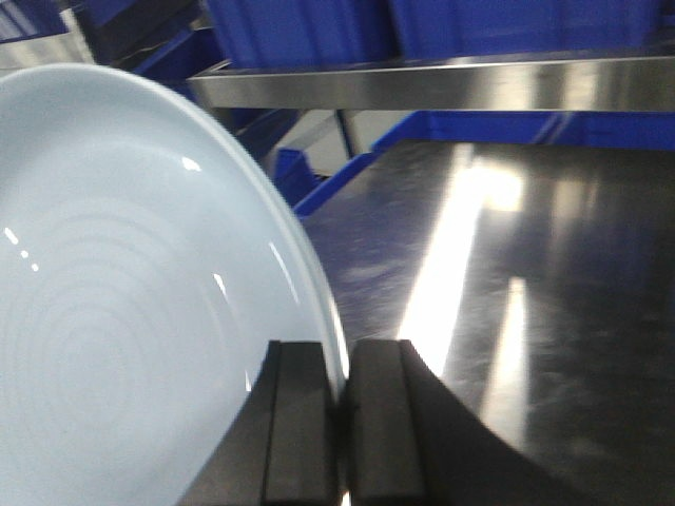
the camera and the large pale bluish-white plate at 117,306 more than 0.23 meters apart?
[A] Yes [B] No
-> [B]
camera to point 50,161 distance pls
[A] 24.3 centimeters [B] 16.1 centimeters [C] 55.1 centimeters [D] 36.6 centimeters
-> [B]
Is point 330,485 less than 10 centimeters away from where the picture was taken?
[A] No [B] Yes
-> [B]
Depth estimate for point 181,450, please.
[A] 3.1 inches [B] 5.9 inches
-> [B]
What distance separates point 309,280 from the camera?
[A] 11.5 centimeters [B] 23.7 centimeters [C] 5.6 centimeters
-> [A]
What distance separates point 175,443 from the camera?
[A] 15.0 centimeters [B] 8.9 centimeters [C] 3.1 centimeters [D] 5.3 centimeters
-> [A]
